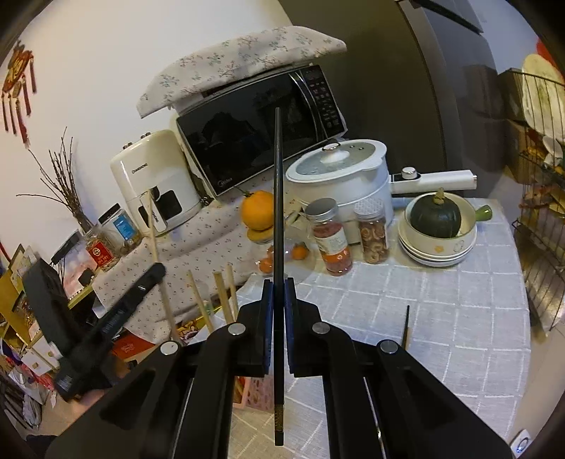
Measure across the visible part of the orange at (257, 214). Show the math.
True span ≈ 7.4 cm
Opposite edges: (257, 191), (257, 230)
Apparent span = 230 - 191 = 39 px
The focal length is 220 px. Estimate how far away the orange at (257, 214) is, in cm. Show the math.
Distance = focal length · true span / apparent span = 220 · 7.4 / 39 = 41.7 cm
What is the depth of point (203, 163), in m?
0.514
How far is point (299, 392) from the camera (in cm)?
25.6
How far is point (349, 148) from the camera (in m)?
0.462
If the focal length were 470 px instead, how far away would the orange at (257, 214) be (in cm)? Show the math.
Distance = focal length · true span / apparent span = 470 · 7.4 / 39 = 89.2 cm
